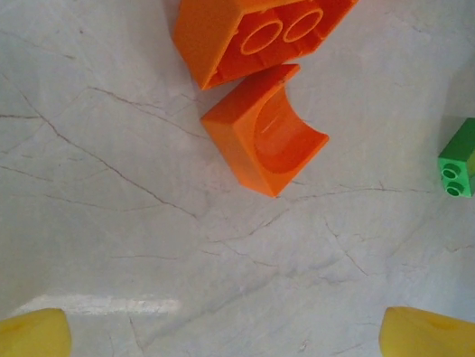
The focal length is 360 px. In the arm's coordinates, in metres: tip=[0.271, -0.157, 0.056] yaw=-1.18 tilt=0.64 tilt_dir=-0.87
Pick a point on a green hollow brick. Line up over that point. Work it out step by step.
Green hollow brick: pixel (464, 164)
Going straight down, the gripper lands at: (158, 269)
Offset right in the image ≈ 0.183 m
Offset up in the image ≈ 0.020 m
Image right, in the arm's axes = (cos(yaw), sin(yaw)) = (cos(-1.18), sin(-1.18)) = (0.381, -0.925)
Image up, in the arm's axes = (-sin(yaw), cos(yaw)) = (0.925, 0.381)
Move = offset right × image right + offset up × image up = 0.183 × (0.381, -0.925) + 0.020 × (0.925, 0.381) = (0.088, -0.162) m
Goal = tip + move = (0.271, -0.157) + (0.088, -0.162) = (0.359, -0.319) m
Length of the move = √(0.088² + (-0.162)²) = 0.184 m
Lined up to begin with (within 0.02 m)? 0.184 ≥ 0.02, so no
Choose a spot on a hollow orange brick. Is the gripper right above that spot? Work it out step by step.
Hollow orange brick: pixel (265, 144)
Going straight down, the gripper lands at: (158, 269)
Offset right in the image ≈ 0.037 m
Offset up in the image ≈ 0.042 m
Image right, in the arm's axes = (cos(yaw), sin(yaw)) = (cos(-1.18), sin(-1.18)) = (0.381, -0.925)
Image up, in the arm's axes = (-sin(yaw), cos(yaw)) = (0.925, 0.381)
Move = offset right × image right + offset up × image up = 0.037 × (0.381, -0.925) + 0.042 × (0.925, 0.381) = (0.053, -0.018) m
Goal = tip + move = (0.271, -0.157) + (0.053, -0.018) = (0.324, -0.175) m
Length of the move = √(0.053² + (-0.018)²) = 0.056 m
Lined up (within 0.02 m)? 0.056 ≥ 0.02, so no
